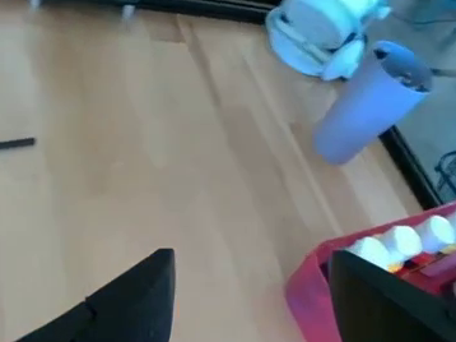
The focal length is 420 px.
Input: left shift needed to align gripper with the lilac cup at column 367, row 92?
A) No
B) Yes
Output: A
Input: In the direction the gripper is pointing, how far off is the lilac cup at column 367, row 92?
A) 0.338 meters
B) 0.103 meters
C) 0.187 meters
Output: A
